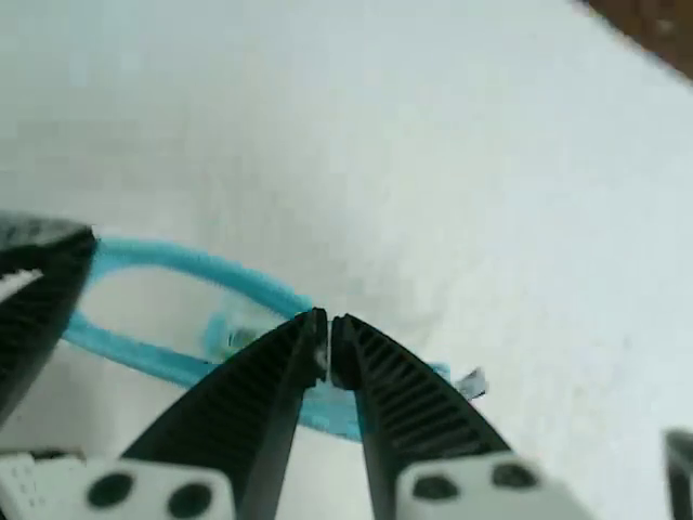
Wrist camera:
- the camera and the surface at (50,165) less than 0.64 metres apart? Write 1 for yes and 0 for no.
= 1
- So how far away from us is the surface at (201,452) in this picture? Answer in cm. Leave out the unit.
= 8.5
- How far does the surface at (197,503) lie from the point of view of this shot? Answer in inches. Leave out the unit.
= 2.9
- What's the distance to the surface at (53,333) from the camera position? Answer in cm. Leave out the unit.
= 14.1
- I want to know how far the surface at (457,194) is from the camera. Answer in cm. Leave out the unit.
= 45.0
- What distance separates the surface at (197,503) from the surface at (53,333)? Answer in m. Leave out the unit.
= 0.094
